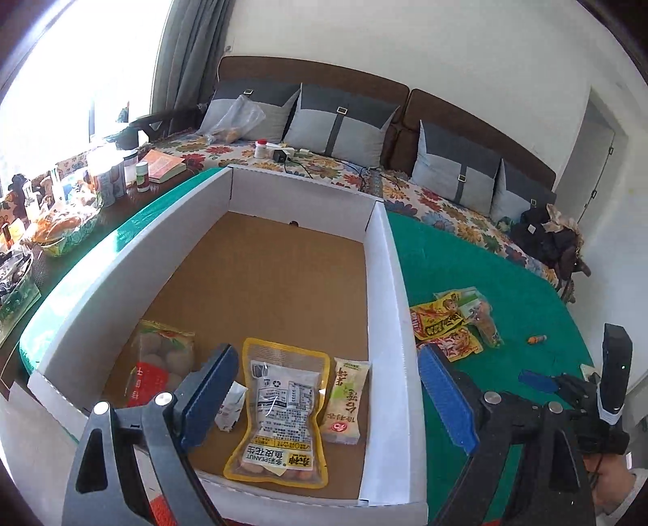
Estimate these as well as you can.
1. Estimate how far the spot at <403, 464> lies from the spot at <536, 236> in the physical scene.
About 1.578m
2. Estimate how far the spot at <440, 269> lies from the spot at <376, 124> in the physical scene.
About 1.044m
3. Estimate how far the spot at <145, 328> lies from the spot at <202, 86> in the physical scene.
About 1.845m
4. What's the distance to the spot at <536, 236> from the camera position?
About 1.087m
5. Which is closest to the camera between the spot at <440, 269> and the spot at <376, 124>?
The spot at <440, 269>
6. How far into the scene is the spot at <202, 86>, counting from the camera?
About 1.188m
